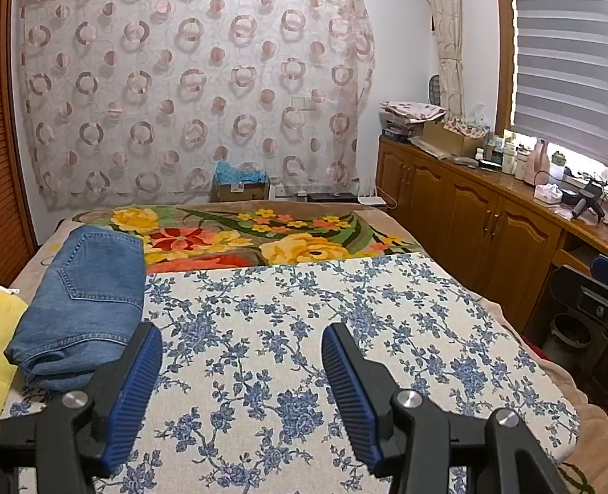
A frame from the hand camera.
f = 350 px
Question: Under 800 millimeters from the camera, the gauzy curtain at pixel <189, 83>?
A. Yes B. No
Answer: B. No

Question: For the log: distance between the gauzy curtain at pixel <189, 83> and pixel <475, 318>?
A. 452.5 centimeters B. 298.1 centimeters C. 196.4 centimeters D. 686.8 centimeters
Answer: C. 196.4 centimeters

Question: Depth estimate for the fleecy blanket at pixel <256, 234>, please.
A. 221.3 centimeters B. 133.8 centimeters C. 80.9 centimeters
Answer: B. 133.8 centimeters

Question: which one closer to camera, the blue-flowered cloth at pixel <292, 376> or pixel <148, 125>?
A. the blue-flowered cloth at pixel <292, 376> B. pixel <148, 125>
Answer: A. the blue-flowered cloth at pixel <292, 376>

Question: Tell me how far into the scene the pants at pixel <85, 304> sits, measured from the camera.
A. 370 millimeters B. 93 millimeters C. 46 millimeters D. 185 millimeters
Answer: A. 370 millimeters

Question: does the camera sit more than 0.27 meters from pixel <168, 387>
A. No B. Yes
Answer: B. Yes

